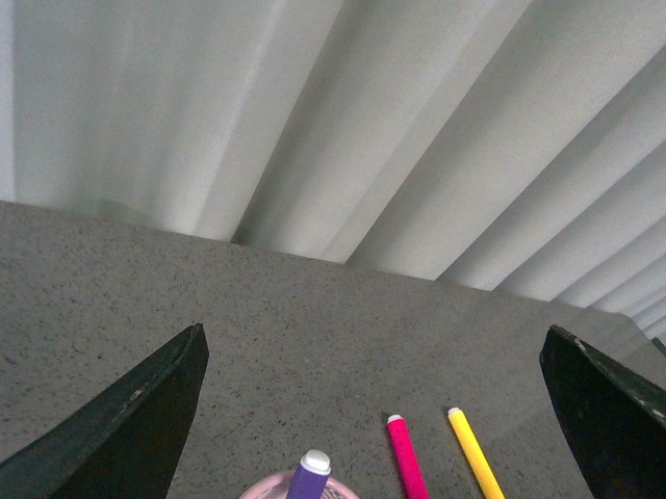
The vertical component of the pink pen at (412, 478)'s offset from the gripper axis, in the wrist image, is 265 millimeters down.
Distance from the fingertips to the purple pen at (310, 477): 119 millimeters.
The TCP must translate sideways to align with the pink pen at (412, 478), by 58 millimeters to the right.
